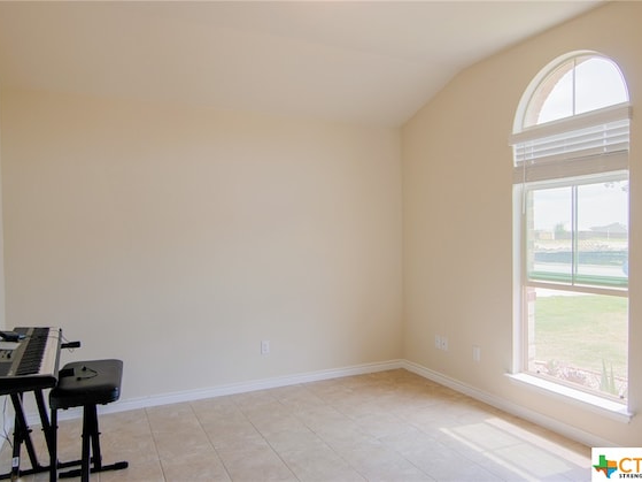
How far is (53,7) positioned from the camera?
2.84 m

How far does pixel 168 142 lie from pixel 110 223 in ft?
2.56

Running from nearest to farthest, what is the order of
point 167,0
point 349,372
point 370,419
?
point 167,0 → point 370,419 → point 349,372

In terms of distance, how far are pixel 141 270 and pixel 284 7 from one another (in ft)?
7.22

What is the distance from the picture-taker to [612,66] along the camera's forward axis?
9.36 ft

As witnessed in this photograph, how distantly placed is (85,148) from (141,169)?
0.42m

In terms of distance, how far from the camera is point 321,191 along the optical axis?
4395 millimetres

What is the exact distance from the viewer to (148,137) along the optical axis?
375 centimetres

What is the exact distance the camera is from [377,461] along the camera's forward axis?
2.79m

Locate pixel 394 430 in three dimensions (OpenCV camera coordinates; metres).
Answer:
(0.50, 1.29, 3.22)

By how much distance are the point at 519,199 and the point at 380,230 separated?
1498 millimetres

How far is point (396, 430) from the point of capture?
3222mm

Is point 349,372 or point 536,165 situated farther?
point 349,372

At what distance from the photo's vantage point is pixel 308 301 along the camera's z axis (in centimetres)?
434

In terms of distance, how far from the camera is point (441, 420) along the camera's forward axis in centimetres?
338

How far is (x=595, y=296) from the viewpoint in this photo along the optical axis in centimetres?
300

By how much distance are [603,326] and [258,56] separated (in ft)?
9.75

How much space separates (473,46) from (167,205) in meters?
2.62

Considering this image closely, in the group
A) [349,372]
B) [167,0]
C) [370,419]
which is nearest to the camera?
[167,0]

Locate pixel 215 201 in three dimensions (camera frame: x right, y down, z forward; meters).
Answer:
(-0.88, -0.33, 3.98)

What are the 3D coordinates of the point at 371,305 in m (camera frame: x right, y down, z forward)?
(0.49, 0.63, 4.64)

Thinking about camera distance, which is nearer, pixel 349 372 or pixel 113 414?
pixel 113 414

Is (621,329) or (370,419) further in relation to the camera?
(370,419)
